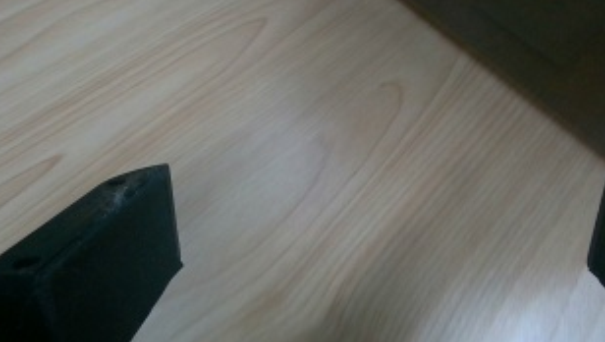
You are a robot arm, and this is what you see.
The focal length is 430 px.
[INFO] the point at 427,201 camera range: 15.8 centimetres
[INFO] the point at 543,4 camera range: 20.6 centimetres
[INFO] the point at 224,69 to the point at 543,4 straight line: 16.3 centimetres
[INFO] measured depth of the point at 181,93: 17.7 centimetres
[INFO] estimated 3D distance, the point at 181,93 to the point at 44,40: 6.0 centimetres
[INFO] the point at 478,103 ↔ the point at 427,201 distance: 5.5 centimetres
